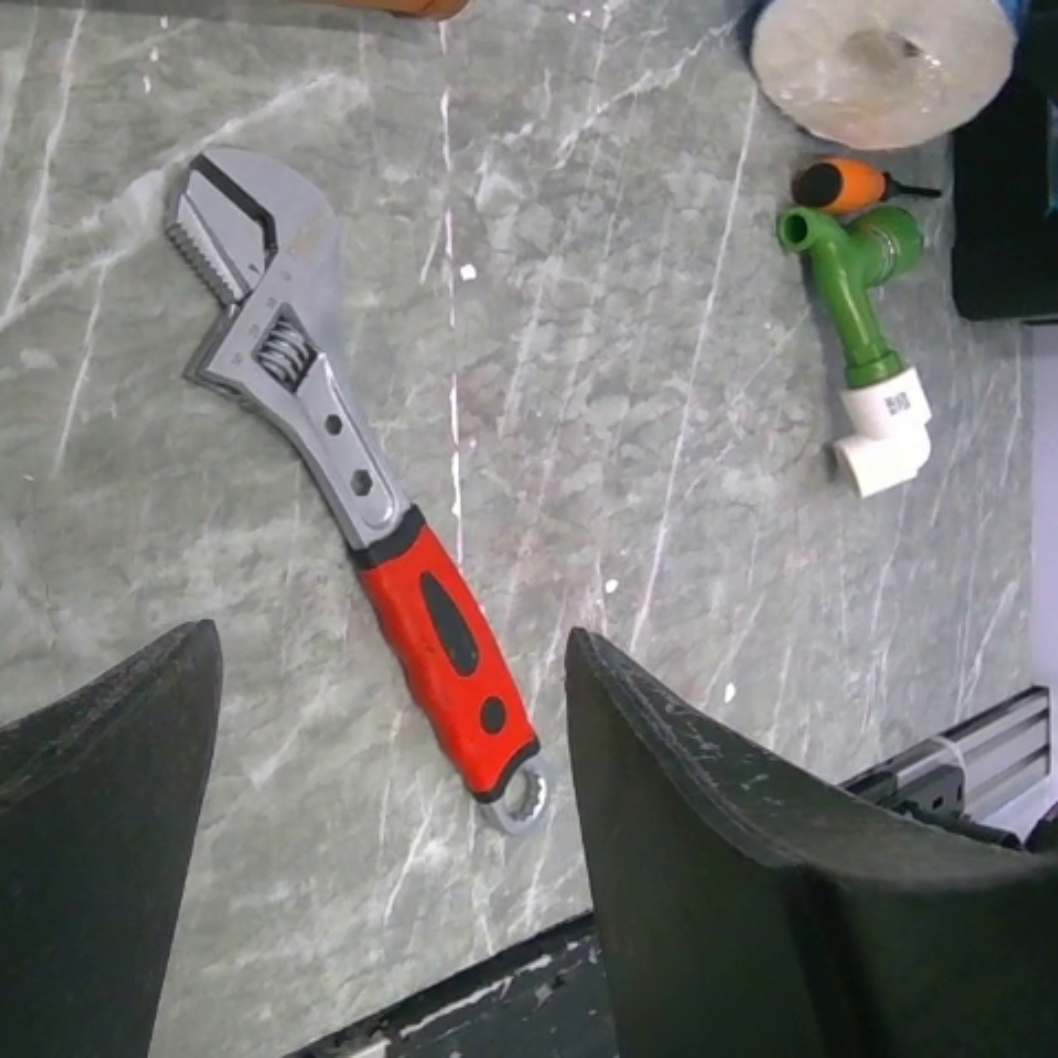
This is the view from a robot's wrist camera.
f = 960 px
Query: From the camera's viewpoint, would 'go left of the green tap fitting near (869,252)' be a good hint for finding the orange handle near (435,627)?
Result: yes
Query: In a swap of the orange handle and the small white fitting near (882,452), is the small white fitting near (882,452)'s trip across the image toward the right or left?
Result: left
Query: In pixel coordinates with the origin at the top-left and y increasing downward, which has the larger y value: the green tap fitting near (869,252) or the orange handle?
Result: the orange handle
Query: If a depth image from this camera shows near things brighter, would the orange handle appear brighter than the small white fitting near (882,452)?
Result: yes
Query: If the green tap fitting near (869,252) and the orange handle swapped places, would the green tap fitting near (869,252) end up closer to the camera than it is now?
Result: yes
